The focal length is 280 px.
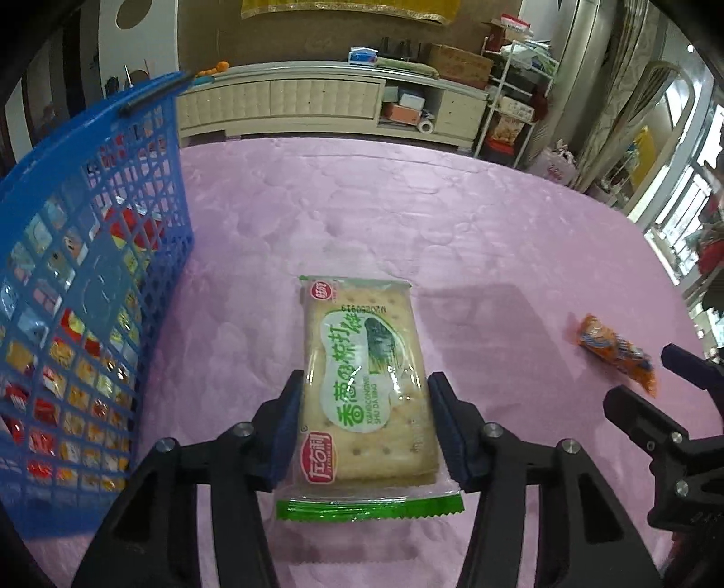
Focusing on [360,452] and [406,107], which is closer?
[360,452]

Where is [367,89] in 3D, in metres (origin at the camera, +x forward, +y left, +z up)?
(1.058, 0.001, 1.046)

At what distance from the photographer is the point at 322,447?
3.80 inches

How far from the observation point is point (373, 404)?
0.110 m

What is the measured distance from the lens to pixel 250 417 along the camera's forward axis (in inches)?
4.94

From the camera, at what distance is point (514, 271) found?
0.715 feet

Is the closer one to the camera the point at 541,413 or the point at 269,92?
the point at 541,413

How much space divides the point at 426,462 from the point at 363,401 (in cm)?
3.7

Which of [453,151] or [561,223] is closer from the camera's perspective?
[561,223]

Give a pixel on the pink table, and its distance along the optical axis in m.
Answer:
(453, 226), 0.238 m

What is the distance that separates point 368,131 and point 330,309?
144.6cm

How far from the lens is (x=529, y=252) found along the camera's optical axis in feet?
0.785

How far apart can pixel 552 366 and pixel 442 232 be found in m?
0.143

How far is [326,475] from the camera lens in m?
0.089

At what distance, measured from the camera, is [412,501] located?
3.25 inches

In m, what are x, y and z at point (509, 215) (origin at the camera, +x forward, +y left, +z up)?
(0.272, -0.160, 0.100)

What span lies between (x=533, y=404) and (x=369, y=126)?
4.835 feet
